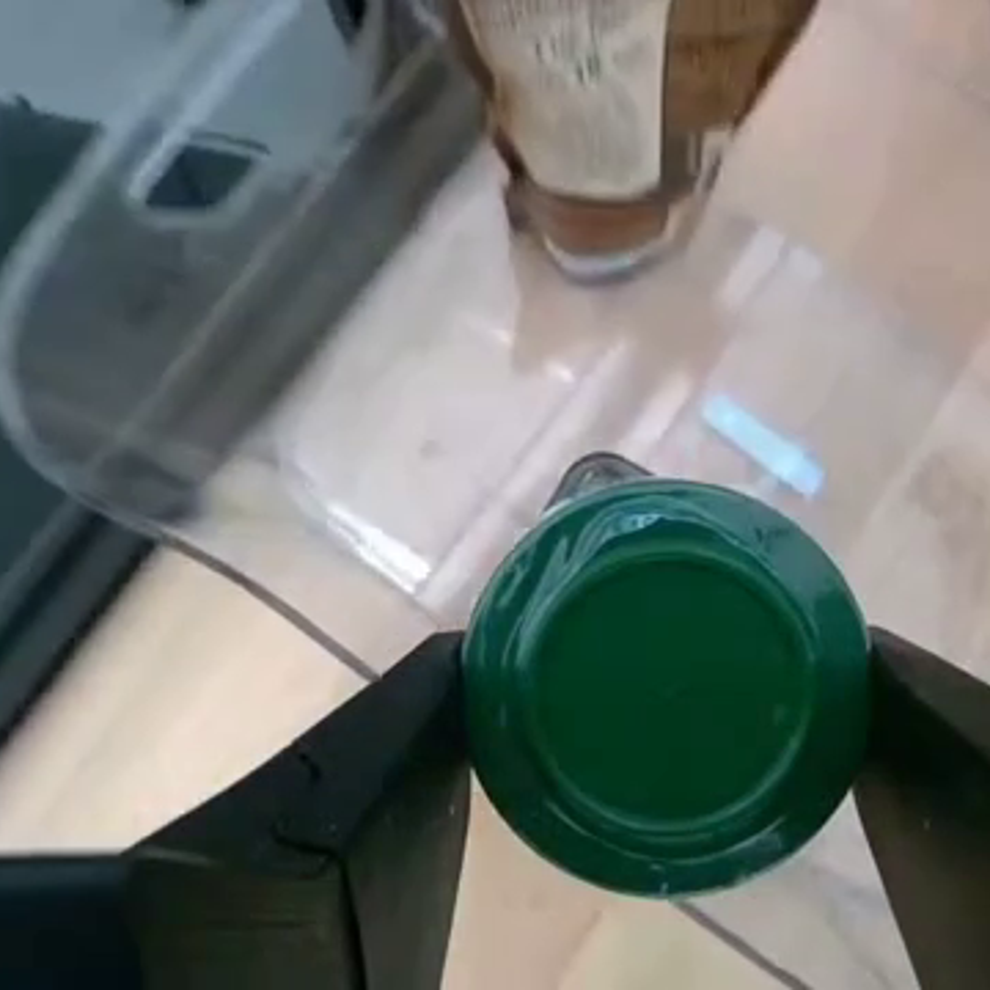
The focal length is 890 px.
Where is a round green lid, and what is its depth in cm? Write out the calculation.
Pixel: (661, 683)
Opposite edges: (575, 872), (760, 500)
Size in the image = √((760 - 575)² + (872 - 500)²) = 415 px
True size ≈ 4.1 cm
Distance = focal length · true size / size in the image = 890 · 4.1 / 415 = 8.8 cm
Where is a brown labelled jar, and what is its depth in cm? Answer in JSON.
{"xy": [614, 111], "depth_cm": 17.3}
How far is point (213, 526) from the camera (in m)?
0.242
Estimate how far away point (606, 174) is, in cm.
18.9
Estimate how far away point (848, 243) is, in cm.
25.1
